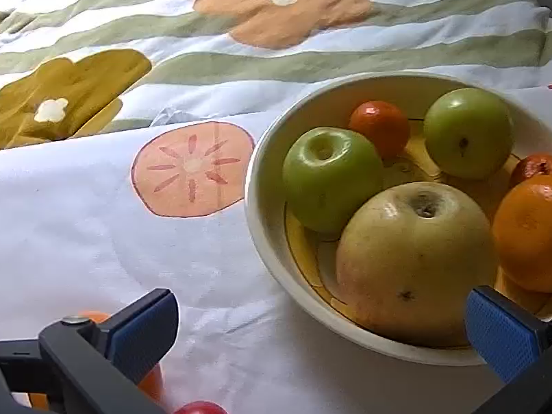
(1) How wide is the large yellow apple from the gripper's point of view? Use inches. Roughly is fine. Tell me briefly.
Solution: I'd estimate 3 in.
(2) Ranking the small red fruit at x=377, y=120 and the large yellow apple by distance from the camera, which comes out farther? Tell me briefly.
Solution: The farther one is the small red fruit.
